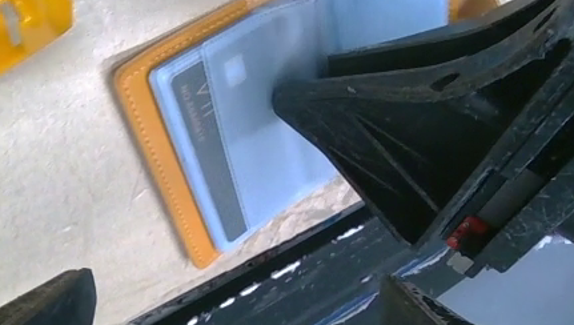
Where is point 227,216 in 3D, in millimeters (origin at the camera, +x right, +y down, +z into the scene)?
(-26, 23, 247)

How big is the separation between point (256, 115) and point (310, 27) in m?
0.041

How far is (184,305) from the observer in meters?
0.267

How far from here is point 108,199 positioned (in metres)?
0.214

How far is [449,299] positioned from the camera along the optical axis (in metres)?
0.443

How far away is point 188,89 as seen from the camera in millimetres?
208

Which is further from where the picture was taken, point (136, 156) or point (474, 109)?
point (136, 156)

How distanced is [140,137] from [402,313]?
0.406 feet

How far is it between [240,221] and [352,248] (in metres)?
0.099

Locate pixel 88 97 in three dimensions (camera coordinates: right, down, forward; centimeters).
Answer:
(-6.7, -2.2, 19.0)

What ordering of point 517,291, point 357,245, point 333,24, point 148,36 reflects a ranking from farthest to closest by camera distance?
point 517,291, point 357,245, point 333,24, point 148,36

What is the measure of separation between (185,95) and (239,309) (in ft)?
0.424

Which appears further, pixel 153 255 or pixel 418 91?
pixel 153 255

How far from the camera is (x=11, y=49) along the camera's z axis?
0.134 m

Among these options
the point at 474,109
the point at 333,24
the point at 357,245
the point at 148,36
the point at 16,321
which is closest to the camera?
the point at 16,321

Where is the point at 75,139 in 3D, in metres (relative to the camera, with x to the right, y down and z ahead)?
(-0.073, -0.008, 0.194)

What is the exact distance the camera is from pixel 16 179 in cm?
18.7

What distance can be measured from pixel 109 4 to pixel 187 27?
0.029 metres

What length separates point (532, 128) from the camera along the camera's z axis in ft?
0.515

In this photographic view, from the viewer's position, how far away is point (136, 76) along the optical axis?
0.196 metres

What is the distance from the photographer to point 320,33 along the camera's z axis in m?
0.233

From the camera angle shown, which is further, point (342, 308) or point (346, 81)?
point (342, 308)

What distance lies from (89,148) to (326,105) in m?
0.087
